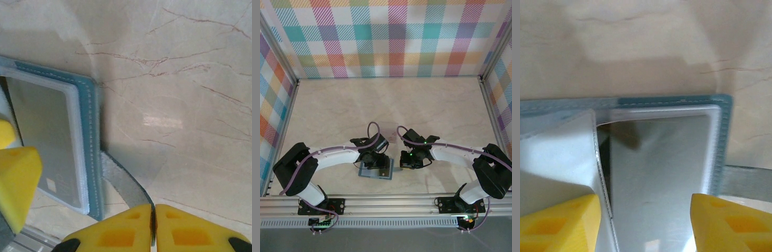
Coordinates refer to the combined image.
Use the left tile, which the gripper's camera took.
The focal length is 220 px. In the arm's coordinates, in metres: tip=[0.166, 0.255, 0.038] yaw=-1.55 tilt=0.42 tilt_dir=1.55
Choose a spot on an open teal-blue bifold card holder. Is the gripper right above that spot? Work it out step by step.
Open teal-blue bifold card holder: pixel (93, 127)
Spot straight below the gripper: (175, 176)
Gap right in the image ≈ -0.046 m
Gap up in the image ≈ 0.024 m
Image right, in the arm's axes = (cos(yaw), sin(yaw)) = (cos(-1.55), sin(-1.55)) = (0.021, -1.000)
Image up, in the arm's axes = (-sin(yaw), cos(yaw)) = (1.000, 0.021)
Move = gap right × image right + gap up × image up = -0.046 × (0.021, -1.000) + 0.024 × (1.000, 0.021) = (0.023, 0.047) m
New position = tip + move = (0.166, 0.255) + (0.023, 0.047) = (0.189, 0.302) m
Distance to move = √(0.023² + 0.047²) = 0.052 m
Lined up (within 0.02 m)? 0.052 ≥ 0.02, so no
